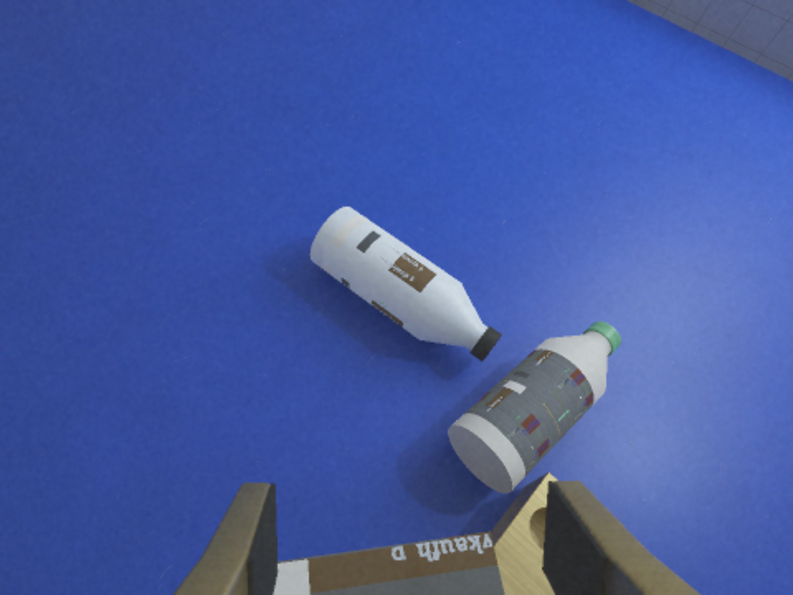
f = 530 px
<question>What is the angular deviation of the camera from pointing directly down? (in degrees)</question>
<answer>32</answer>
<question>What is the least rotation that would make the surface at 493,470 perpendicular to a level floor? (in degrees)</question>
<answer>0</answer>
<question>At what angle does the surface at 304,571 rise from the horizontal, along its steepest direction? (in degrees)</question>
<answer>0</answer>
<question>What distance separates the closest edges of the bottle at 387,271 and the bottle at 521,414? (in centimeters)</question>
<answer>2</answer>
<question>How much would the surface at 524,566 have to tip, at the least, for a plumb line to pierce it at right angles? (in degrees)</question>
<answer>0</answer>
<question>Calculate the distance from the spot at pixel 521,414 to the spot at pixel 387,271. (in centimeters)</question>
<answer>16</answer>
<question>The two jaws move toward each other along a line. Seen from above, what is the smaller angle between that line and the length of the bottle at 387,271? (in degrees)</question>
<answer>39</answer>
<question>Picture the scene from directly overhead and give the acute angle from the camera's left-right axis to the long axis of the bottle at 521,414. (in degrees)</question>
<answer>43</answer>
